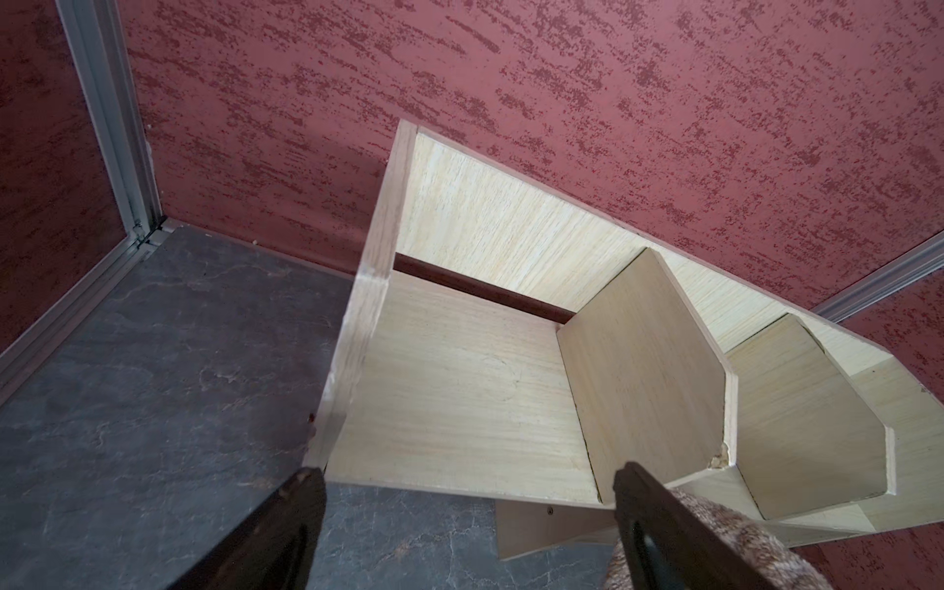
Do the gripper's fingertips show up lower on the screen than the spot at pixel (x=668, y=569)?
no

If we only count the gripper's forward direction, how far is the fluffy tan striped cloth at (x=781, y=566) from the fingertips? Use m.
0.040 metres

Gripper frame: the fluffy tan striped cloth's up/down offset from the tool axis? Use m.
0.128 metres down

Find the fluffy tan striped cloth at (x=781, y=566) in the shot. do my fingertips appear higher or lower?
higher

